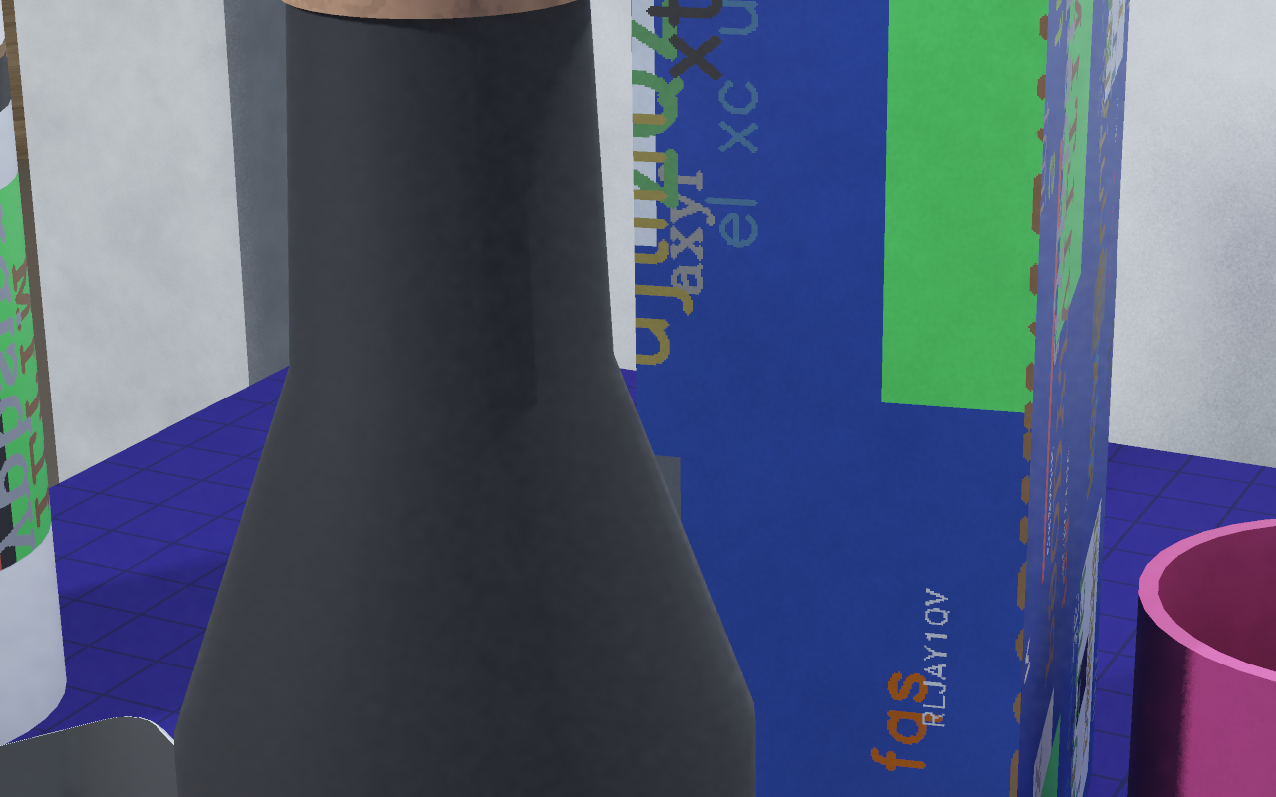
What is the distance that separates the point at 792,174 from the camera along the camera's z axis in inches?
14.16

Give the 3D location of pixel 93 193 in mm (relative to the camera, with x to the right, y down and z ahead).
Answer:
(-322, -121, 1529)

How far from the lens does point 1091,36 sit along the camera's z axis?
1.353ft

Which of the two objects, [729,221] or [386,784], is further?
[729,221]

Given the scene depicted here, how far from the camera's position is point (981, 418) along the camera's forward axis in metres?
0.364

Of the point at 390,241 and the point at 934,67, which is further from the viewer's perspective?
the point at 934,67

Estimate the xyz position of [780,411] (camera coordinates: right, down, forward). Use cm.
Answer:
(2.0, 0.2, 37.2)

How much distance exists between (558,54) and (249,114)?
1269 millimetres

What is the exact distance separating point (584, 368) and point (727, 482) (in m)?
0.133

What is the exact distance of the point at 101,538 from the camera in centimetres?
67.8

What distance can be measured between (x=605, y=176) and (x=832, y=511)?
0.499m

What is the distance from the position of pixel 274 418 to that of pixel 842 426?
13.2cm

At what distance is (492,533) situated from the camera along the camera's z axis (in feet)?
0.791

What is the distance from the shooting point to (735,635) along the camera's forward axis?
0.385 m

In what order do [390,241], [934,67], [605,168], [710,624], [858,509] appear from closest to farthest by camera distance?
[390,241], [710,624], [934,67], [858,509], [605,168]

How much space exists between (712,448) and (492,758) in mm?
140

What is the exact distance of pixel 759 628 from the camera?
0.384 m

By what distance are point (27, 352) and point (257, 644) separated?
12.86 inches

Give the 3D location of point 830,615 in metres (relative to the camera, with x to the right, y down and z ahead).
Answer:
(0.028, 0.032, 0.380)

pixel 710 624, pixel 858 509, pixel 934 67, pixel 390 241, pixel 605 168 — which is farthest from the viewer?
pixel 605 168

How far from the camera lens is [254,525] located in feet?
0.829

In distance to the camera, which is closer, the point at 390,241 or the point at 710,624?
the point at 390,241

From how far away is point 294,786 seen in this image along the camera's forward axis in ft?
0.802
